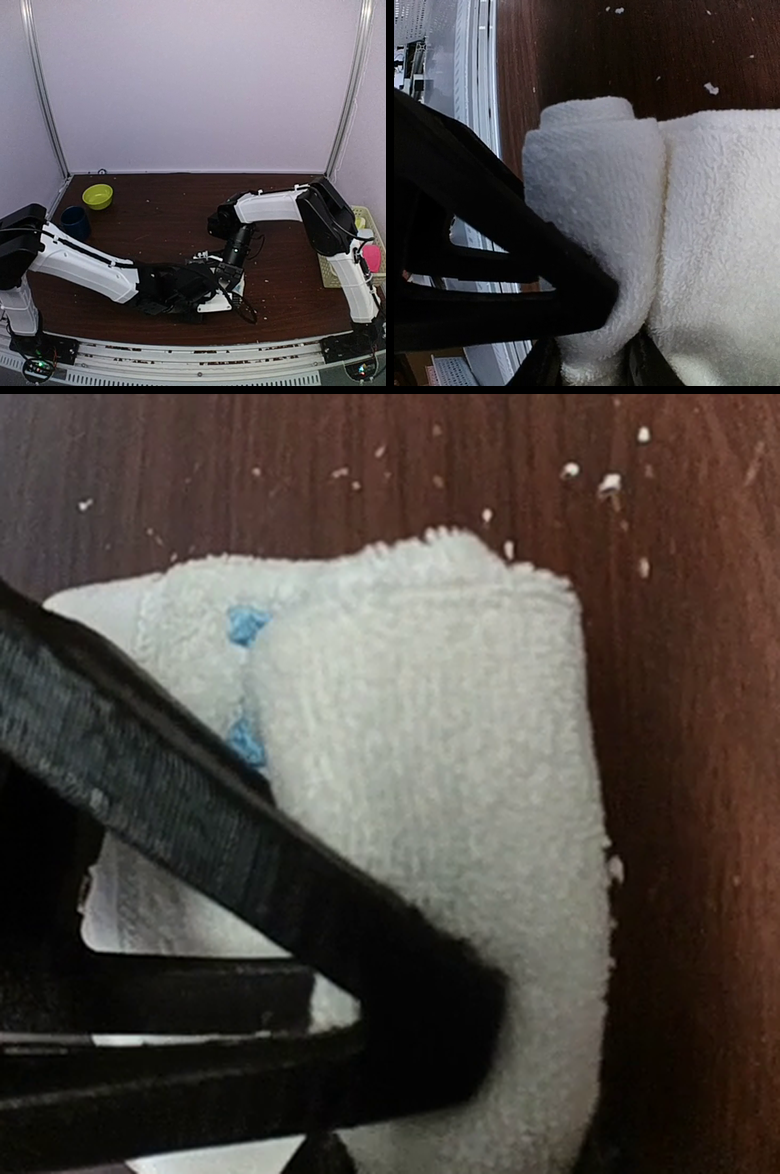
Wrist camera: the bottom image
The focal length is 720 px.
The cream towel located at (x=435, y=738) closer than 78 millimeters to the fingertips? Yes.
